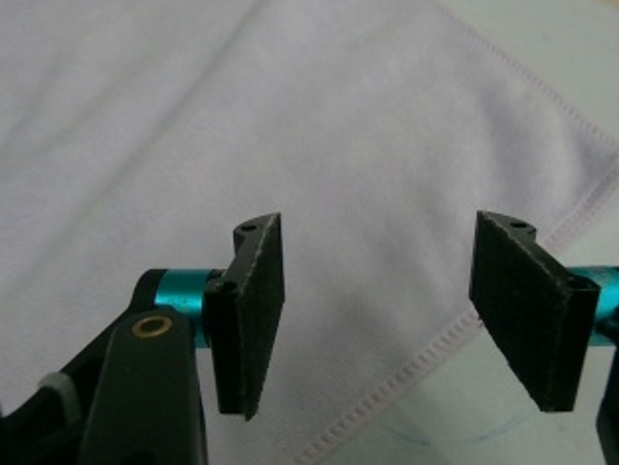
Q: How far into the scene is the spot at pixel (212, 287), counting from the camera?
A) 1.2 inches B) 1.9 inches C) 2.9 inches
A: C)
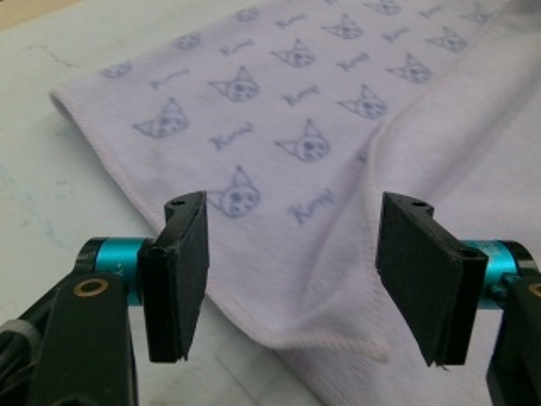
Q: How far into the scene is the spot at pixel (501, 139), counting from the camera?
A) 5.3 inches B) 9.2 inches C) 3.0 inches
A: B)
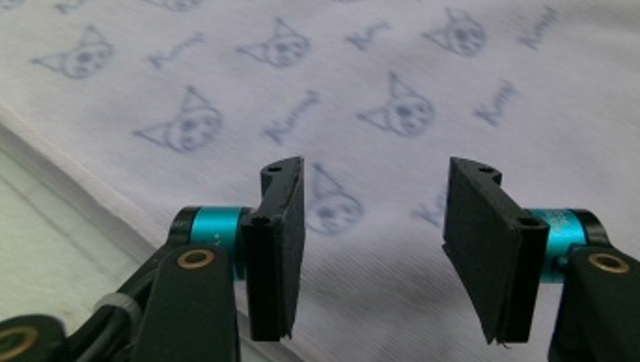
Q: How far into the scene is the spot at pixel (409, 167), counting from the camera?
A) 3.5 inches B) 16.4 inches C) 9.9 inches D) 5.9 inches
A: D)
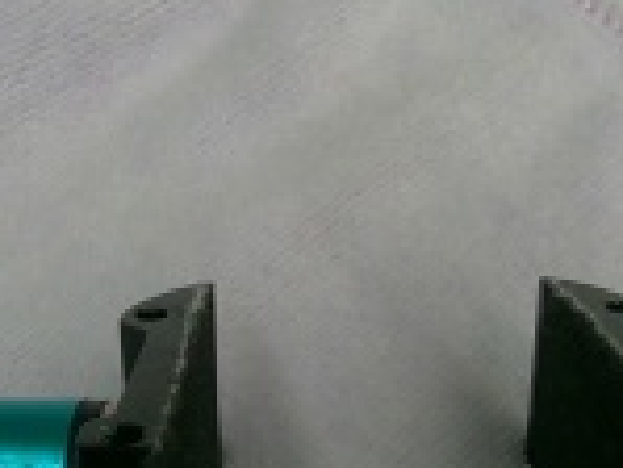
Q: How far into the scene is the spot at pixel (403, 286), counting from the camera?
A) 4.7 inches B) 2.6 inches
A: A)
